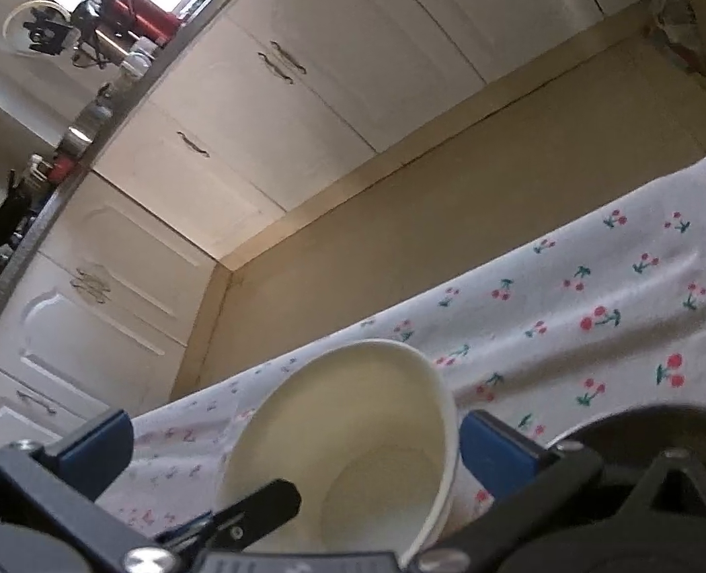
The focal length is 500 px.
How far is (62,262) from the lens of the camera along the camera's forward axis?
51.52 inches

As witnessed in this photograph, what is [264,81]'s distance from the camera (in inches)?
47.72

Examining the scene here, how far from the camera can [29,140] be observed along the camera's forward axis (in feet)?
5.136

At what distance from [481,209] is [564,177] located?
0.205 m

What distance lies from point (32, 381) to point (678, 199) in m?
1.363

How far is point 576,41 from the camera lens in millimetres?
1016

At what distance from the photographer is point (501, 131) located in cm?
117.2

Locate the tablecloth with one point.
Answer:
[637, 312]

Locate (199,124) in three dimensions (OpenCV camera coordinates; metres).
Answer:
(-0.432, -0.467, 1.333)

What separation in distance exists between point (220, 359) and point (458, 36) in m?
1.160

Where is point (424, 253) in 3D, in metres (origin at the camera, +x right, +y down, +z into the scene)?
(0.163, -0.074, 1.128)

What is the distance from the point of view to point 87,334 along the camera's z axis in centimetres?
129.1

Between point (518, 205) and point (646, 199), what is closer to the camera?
point (646, 199)

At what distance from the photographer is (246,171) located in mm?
1453

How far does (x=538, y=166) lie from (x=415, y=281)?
0.376 m

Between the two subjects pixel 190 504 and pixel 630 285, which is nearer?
pixel 630 285

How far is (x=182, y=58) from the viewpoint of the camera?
117.2cm

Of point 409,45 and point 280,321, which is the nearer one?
point 409,45

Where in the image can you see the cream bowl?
(355, 432)
